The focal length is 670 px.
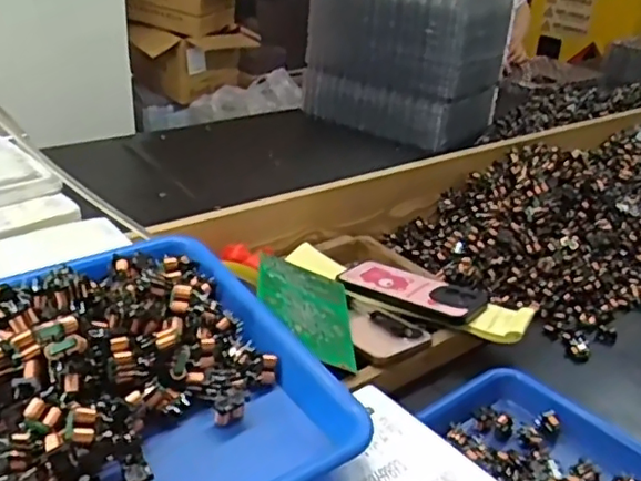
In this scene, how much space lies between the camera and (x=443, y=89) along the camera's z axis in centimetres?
125.1

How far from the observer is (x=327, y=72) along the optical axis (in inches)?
55.32

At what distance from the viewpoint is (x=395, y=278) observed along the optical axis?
799 mm

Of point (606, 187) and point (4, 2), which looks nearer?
point (606, 187)

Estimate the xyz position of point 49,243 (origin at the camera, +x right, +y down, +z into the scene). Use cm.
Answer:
(-23.8, 0.2, 58.9)

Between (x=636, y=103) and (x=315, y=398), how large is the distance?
1302 millimetres

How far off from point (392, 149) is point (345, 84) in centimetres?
17.3

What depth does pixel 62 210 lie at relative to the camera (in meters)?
0.709

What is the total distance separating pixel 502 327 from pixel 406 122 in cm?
68.3

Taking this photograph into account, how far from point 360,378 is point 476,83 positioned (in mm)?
825

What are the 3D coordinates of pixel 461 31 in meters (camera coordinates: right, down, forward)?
(0.259, -0.382, 1.209)

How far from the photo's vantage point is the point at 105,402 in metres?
0.391

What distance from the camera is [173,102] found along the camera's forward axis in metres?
2.152

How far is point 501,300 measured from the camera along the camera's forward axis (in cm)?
82.5

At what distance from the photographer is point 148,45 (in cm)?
205.5

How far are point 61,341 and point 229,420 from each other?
115 millimetres

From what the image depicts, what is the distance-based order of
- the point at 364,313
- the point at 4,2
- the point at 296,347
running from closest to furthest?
the point at 296,347, the point at 364,313, the point at 4,2

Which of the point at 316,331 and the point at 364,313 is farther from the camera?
the point at 364,313

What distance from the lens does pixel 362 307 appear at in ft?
2.435

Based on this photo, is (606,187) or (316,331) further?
(606,187)

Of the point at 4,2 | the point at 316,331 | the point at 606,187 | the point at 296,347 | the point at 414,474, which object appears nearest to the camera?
the point at 414,474

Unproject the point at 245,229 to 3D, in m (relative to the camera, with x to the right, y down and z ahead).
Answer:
(-0.087, -0.012, 0.782)

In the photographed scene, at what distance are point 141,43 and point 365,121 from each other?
3.253ft
